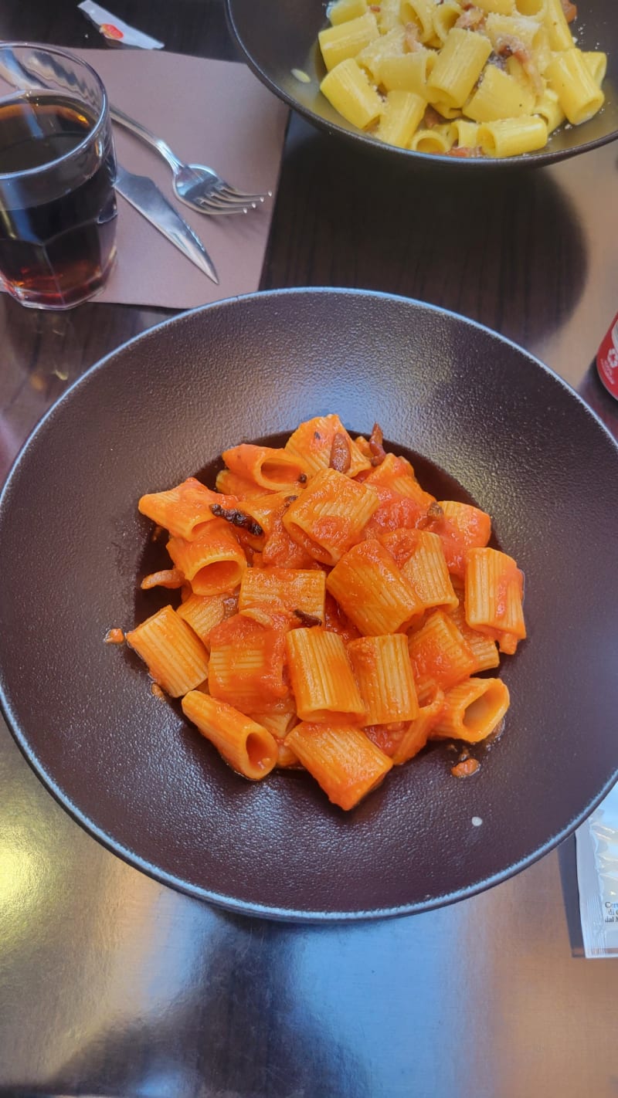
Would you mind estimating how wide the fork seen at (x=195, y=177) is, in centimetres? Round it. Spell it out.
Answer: two centimetres
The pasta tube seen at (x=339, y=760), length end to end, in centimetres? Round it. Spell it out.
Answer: four centimetres
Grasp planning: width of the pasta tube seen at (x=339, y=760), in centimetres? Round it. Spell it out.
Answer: three centimetres
